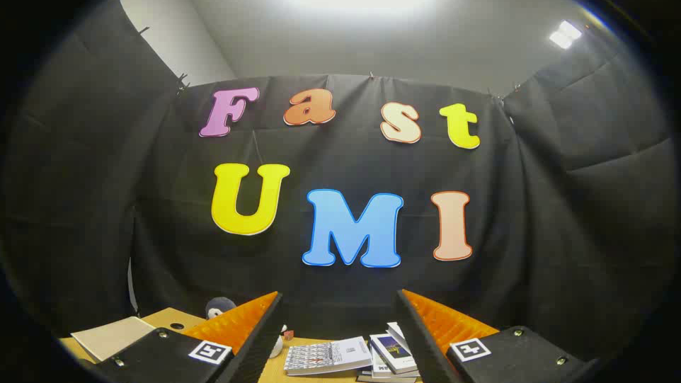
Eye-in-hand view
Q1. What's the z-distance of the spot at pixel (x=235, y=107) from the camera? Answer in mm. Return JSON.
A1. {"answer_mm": 1047}

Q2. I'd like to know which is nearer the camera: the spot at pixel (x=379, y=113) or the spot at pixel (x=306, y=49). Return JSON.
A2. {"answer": "spot at pixel (x=379, y=113)"}

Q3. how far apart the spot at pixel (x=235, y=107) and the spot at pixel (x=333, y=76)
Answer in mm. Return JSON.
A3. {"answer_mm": 542}

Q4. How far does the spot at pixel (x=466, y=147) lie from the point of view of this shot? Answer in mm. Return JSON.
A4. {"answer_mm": 898}

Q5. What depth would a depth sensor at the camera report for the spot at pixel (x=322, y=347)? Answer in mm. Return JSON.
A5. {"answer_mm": 558}

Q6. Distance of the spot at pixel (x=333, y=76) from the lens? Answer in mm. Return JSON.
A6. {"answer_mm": 1092}

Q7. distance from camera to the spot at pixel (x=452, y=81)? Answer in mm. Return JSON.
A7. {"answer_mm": 2170}

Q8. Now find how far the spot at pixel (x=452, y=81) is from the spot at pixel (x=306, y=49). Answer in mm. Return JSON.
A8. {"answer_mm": 1699}

